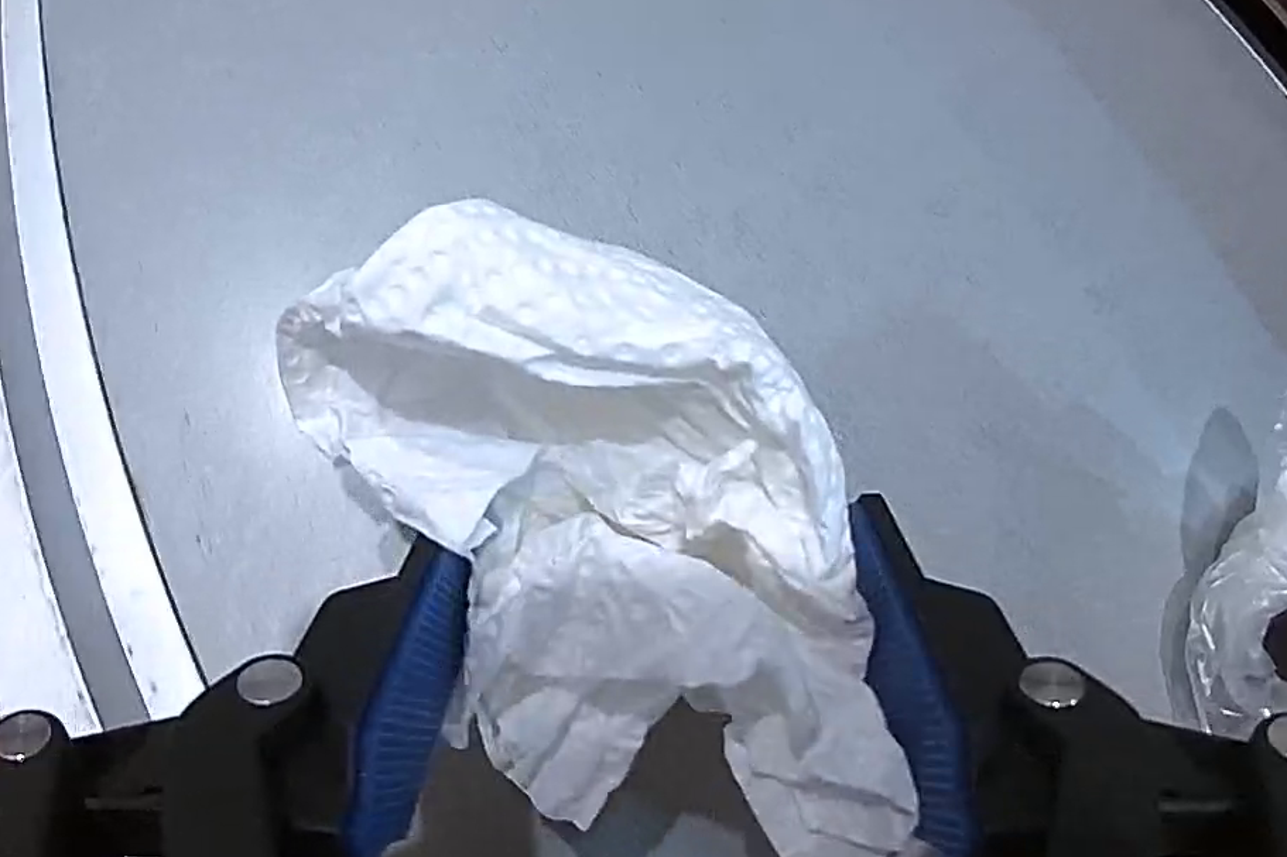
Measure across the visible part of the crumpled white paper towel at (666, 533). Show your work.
True span ~ 5.1 cm
Edge pixels: (471, 641), (837, 441)
Span in pixels = sqrt((837 - 471)**2 + (641 - 441)**2) = 417 px
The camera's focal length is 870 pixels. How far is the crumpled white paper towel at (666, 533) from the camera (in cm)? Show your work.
Distance = focal length * true span / span in pixels = 870 * 5.1 / 417 = 10.6 cm
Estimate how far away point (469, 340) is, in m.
0.10
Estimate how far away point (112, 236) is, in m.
0.15
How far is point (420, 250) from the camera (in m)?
0.10
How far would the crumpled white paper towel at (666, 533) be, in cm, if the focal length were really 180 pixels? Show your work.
Distance = focal length * true span / span in pixels = 180 * 5.1 / 417 = 2.2 cm
